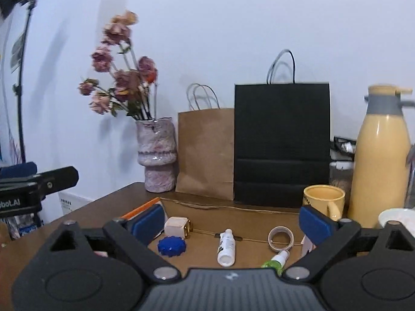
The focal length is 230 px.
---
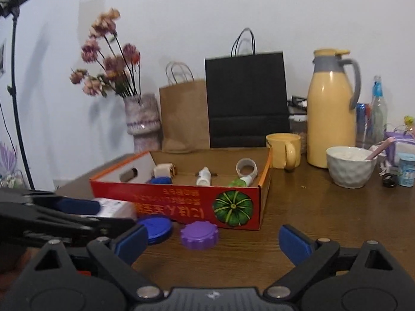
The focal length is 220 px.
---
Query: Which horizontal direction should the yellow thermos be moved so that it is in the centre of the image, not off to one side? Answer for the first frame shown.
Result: Left
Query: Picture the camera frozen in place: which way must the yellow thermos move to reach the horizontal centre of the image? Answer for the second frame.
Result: Left
